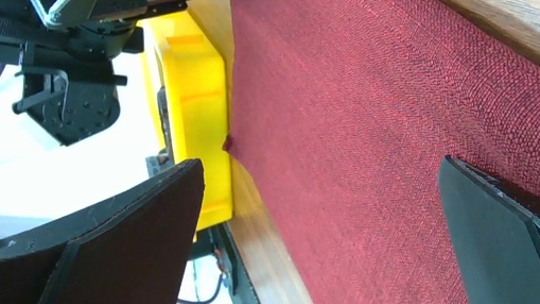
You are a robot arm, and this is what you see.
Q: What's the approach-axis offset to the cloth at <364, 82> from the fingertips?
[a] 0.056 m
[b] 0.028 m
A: [a] 0.056 m
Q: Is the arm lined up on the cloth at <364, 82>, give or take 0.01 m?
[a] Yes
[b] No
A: [b] No
